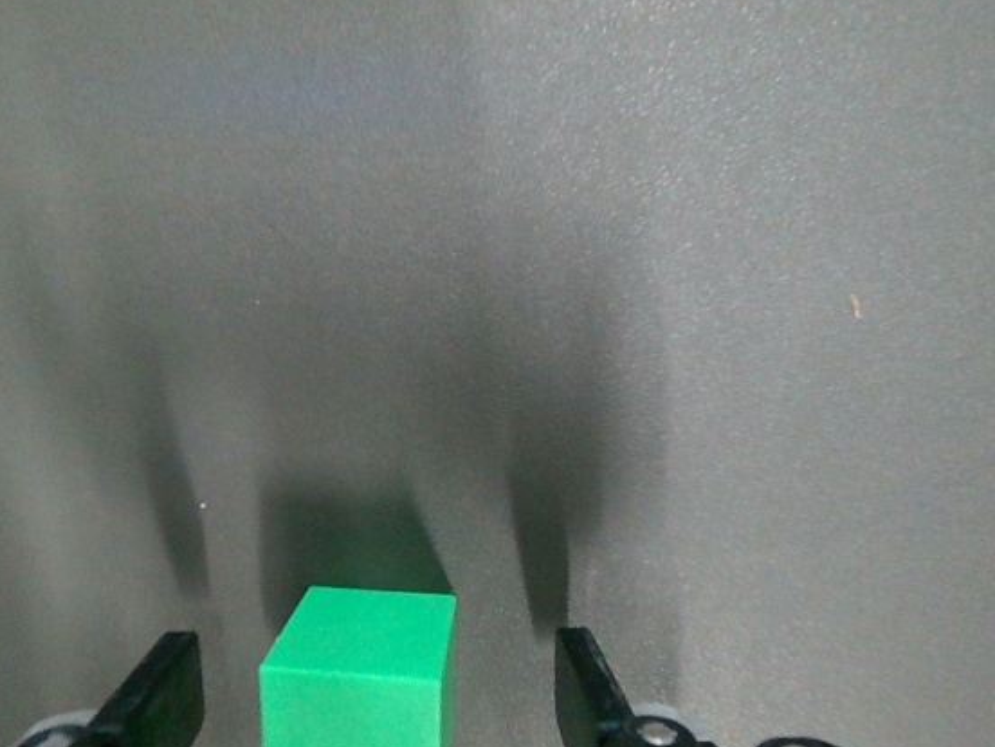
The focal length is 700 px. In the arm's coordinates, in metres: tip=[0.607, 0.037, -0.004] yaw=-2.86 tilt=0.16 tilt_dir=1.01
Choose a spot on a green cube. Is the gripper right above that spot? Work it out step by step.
Green cube: pixel (357, 702)
Going straight down, the gripper lands at: (379, 683)
Offset right in the picture ~ 0.001 m
Offset up in the picture ~ 0.014 m (measured in the arm's xy plane; from this camera angle, the point appears below the landing spot)
Picture right, in the arm's axes = (cos(yaw), sin(yaw)) = (cos(-2.86), sin(-2.86)) = (-0.961, -0.278)
Picture up, in the arm's axes = (-sin(yaw), cos(yaw)) = (0.278, -0.961)
Move = offset right * picture right + offset up * picture up = 0.001 * (-0.961, -0.278) + 0.014 * (0.278, -0.961) = (0.003, -0.014) m
Goal = tip + move = (0.607, 0.037) + (0.003, -0.014) = (0.610, 0.023) m
Length of the move = sqrt(0.003**2 + (-0.014)**2) = 0.014 m
Lined up (within 0.02 m)? 0.014 < 0.02, so yes
